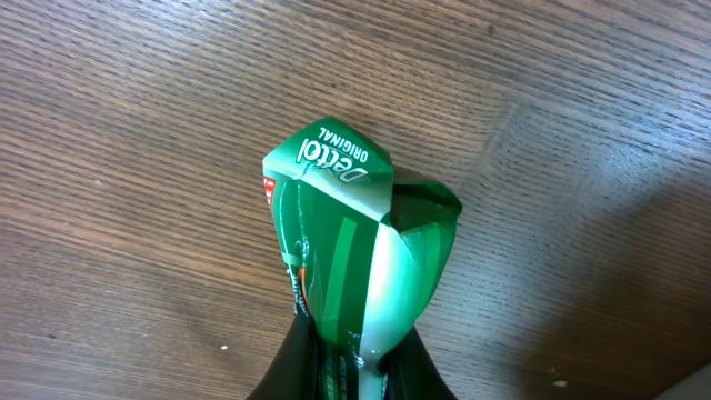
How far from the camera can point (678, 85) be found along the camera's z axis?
0.104 m

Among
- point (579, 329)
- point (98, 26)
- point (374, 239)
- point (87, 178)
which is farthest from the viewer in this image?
point (579, 329)

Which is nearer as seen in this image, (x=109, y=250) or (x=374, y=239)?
(x=374, y=239)

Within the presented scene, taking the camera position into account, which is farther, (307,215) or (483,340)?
(483,340)

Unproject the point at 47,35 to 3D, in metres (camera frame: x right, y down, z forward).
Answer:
(-0.084, -0.045, 0.097)

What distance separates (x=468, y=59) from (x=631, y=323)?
0.442 ft

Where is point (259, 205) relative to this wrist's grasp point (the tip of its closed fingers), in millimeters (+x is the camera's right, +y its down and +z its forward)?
(-32, -32, 27)

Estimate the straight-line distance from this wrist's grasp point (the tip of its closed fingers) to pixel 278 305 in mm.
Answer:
58

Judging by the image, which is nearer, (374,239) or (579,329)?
(374,239)

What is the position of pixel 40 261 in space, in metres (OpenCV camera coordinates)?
(-0.119, 0.023, 0.134)

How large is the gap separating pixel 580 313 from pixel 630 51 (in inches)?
4.02

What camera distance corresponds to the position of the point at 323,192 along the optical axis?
6.9cm

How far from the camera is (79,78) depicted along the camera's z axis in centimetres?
10.2

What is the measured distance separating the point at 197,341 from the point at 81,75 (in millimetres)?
111

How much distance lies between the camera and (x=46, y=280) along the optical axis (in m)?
0.138

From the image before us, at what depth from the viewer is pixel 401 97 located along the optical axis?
4.15 inches

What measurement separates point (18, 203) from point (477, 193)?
0.513 feet

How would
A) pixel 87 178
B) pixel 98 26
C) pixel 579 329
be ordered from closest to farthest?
pixel 98 26
pixel 87 178
pixel 579 329

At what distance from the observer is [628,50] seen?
99 millimetres

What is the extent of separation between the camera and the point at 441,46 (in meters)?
0.099

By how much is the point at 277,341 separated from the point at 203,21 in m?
0.124

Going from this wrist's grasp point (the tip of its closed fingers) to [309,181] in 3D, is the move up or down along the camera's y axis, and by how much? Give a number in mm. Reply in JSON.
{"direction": "up", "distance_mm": 38}

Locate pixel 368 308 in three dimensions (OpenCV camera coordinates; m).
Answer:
(0.002, 0.019, 0.064)

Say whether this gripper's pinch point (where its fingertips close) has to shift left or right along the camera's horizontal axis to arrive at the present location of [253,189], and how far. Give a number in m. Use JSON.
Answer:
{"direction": "left", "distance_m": 0.033}

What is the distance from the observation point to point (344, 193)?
67 millimetres

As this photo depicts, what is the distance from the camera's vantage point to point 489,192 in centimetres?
12.1
